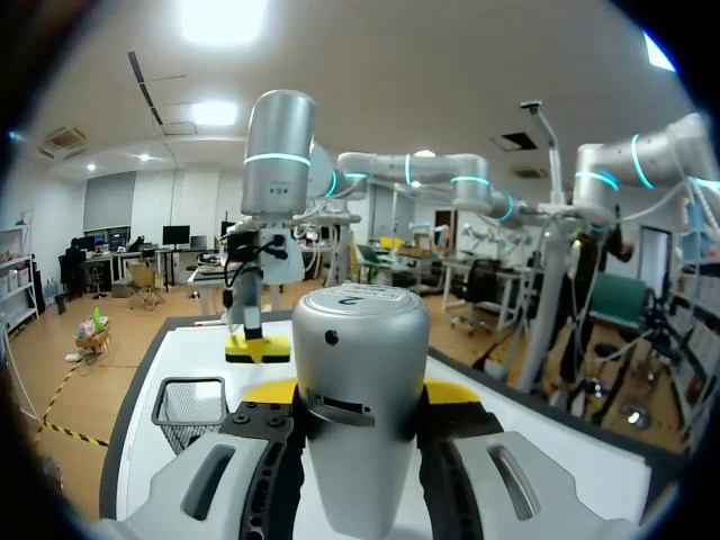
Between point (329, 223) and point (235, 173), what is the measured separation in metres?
3.67

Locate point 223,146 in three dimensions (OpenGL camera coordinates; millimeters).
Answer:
(-2419, 2238, -3062)

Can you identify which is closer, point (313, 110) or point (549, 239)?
point (313, 110)

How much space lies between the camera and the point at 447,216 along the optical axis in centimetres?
538.0

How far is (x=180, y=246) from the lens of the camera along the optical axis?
3.64m

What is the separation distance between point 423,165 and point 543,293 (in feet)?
2.42

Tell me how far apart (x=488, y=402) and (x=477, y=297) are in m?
2.65

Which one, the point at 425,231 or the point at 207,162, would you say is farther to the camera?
the point at 425,231

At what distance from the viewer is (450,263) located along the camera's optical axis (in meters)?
3.42

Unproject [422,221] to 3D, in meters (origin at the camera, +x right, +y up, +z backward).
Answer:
(1.351, 1.371, -5.477)

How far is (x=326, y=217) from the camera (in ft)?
6.66

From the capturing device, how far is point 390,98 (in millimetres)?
2140

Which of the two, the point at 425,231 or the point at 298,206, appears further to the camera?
the point at 425,231

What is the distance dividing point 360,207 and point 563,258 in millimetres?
4911

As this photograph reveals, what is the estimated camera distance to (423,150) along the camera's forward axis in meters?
3.59

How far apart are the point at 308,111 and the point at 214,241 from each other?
16.294 ft

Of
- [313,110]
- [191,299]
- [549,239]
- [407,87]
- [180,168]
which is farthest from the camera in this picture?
[180,168]

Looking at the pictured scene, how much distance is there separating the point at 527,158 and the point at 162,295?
21.495 feet

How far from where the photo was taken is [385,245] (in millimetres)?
5358

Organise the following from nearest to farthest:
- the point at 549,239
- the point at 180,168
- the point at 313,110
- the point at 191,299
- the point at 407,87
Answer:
the point at 313,110, the point at 549,239, the point at 407,87, the point at 191,299, the point at 180,168

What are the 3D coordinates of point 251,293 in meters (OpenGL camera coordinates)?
(-0.151, -0.019, -0.289)

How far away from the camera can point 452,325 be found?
280.7cm

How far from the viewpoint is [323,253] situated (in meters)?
5.20
